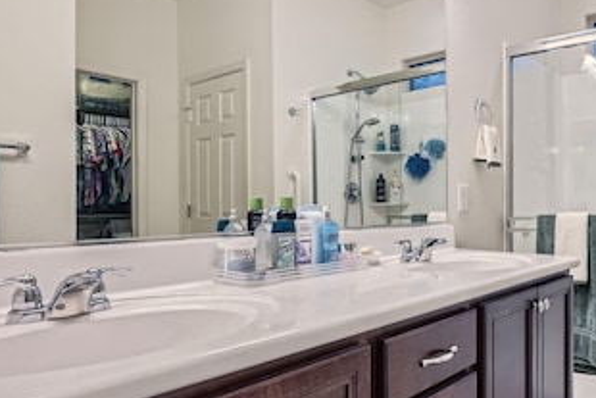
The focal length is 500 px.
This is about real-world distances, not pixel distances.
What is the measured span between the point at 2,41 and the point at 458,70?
162 cm

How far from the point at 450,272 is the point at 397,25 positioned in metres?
1.00

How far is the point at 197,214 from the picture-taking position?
135 centimetres

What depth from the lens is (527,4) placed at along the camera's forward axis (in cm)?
251

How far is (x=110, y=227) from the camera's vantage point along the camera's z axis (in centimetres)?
123

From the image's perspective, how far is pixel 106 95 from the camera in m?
1.24

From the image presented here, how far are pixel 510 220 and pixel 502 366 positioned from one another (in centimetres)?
136

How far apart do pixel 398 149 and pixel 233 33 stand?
77 cm

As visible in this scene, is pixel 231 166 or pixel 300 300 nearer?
pixel 300 300

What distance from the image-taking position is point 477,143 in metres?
2.16

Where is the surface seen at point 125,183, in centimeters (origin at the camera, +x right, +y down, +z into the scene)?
(-36, -3, 126)

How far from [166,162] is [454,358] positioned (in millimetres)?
820

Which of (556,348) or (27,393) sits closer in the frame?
(27,393)

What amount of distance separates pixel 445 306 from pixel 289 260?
1.54ft

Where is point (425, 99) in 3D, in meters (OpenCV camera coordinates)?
(0.53, -0.41, 1.97)

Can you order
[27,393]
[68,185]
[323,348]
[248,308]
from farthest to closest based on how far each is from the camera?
[68,185] → [248,308] → [323,348] → [27,393]

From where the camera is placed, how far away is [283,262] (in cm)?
132

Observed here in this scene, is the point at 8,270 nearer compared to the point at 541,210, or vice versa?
the point at 8,270

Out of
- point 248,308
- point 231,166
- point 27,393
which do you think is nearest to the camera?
point 27,393

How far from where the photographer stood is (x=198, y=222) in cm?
135

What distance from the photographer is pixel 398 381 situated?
90 cm

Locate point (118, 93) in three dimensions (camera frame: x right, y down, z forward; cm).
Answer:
(-37, -23, 125)

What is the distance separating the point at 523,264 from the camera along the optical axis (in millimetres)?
1435
